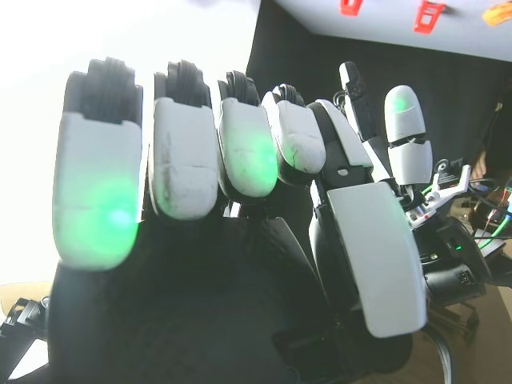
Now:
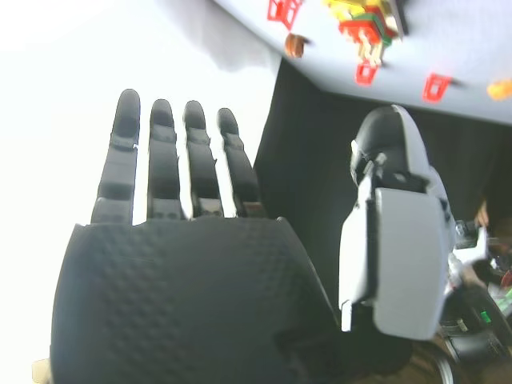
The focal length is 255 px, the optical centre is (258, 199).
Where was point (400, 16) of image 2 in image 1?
out of view
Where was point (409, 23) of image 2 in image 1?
out of view
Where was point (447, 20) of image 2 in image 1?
out of view
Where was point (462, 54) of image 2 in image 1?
out of view
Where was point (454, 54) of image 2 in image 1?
out of view
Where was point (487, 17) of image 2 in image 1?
out of view
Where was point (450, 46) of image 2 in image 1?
out of view
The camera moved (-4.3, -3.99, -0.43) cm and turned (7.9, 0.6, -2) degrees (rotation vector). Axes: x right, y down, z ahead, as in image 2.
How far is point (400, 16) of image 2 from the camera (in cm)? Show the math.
Same point in image 1: out of view, so can't triangulate
Estimated depth ≈ 32.0 cm
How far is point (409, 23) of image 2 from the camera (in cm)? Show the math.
Same point in image 1: out of view, so can't triangulate
Estimated depth ≈ 33.2 cm
